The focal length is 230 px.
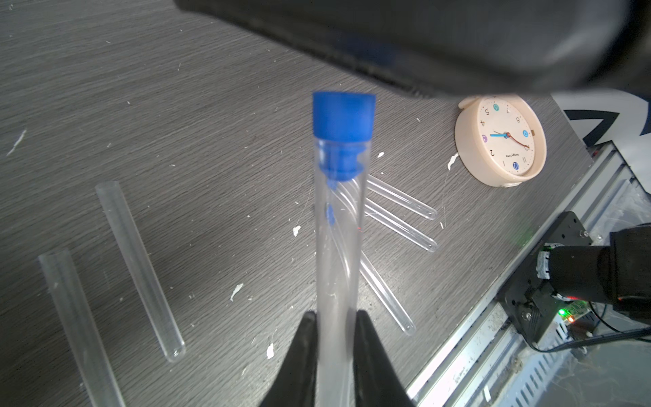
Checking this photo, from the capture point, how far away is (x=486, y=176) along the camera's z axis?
30.6 centimetres

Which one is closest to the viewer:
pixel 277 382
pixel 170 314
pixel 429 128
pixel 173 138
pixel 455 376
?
pixel 277 382

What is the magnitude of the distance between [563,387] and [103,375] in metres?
0.49

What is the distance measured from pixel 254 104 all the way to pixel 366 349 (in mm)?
245

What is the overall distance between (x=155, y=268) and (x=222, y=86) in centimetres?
17.8

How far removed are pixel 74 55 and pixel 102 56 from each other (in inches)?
0.83

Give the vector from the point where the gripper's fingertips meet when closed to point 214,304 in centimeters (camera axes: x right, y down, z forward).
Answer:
(-10.2, 3.9, 10.7)

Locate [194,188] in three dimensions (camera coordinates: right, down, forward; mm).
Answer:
(-129, -7, 216)

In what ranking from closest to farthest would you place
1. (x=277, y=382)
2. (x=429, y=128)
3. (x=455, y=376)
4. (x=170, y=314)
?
(x=277, y=382) < (x=170, y=314) < (x=455, y=376) < (x=429, y=128)

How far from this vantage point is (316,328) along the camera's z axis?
8.4 cm

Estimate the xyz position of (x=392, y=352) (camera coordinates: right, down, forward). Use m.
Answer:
(0.066, 0.152, 0.238)

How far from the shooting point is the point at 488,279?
29.0 centimetres

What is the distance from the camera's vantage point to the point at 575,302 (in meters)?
0.31

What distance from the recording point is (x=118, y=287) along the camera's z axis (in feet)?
0.61

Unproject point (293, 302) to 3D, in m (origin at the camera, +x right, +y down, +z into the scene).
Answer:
(-0.034, 0.096, 0.220)

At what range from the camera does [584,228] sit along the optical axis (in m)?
0.35

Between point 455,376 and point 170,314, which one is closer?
point 170,314

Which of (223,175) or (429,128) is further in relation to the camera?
(429,128)

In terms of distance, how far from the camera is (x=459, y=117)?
1.063 feet

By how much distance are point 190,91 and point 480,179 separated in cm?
37.1

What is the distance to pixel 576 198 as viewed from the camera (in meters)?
0.37

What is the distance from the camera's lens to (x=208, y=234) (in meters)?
0.21

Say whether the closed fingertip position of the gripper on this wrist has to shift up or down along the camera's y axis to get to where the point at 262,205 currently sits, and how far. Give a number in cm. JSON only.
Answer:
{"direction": "up", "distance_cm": 4.3}

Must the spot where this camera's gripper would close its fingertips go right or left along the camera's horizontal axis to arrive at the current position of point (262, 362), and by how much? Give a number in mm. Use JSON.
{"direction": "left", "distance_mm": 60}

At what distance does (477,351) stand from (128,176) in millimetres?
403

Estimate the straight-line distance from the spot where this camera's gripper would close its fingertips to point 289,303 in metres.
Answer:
0.14

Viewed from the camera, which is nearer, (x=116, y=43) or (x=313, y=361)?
(x=313, y=361)
